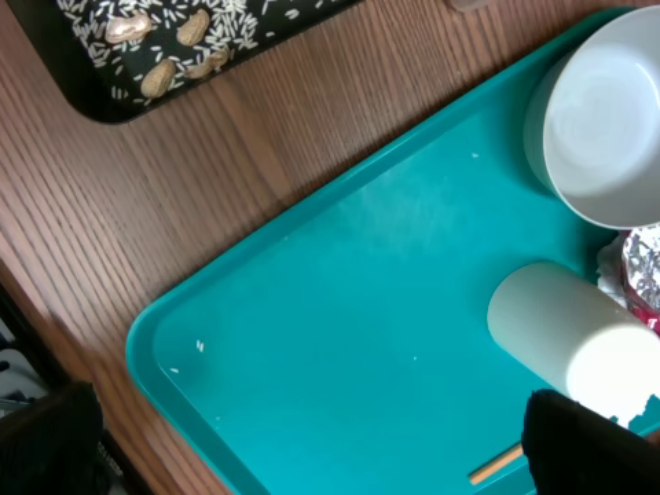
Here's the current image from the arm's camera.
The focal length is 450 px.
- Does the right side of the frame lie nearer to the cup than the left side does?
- yes
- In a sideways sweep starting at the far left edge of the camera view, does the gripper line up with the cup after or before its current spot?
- after
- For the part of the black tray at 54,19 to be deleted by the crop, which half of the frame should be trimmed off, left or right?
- left
